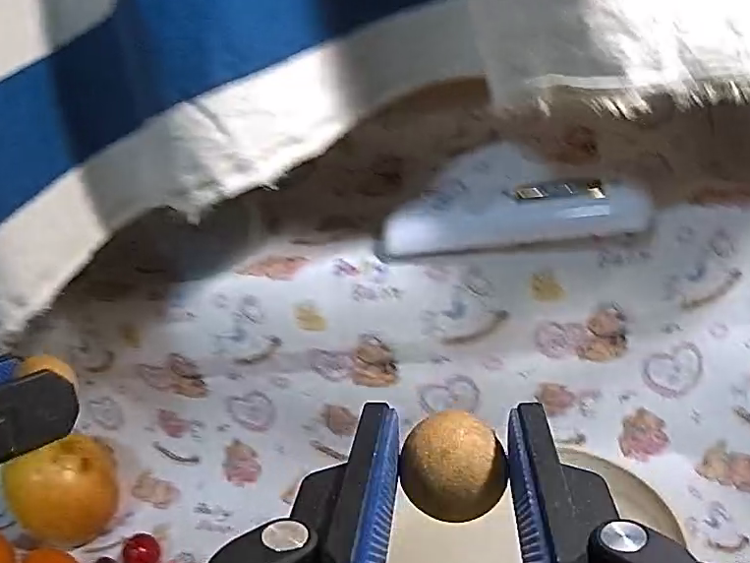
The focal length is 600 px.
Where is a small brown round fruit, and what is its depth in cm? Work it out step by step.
Position in the image: (454, 464)
Opposite edges: (425, 419), (478, 516)
Size in pixels = √((478 - 425)² + (516 - 419)²) = 111 px
True size ≈ 2.3 cm
Distance = focal length · true size / size in pixels = 600 · 2.3 / 111 = 12.4 cm
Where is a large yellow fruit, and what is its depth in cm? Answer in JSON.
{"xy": [61, 491], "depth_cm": 31.3}
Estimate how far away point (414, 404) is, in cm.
35.4
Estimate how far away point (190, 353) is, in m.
0.353
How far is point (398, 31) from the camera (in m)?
0.313
